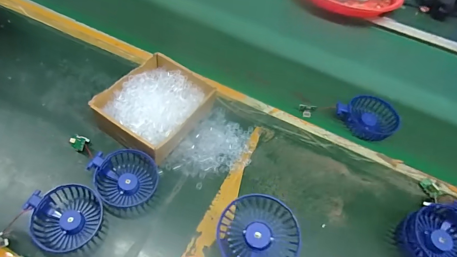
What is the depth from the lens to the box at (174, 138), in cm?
50.5
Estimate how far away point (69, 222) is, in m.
0.392
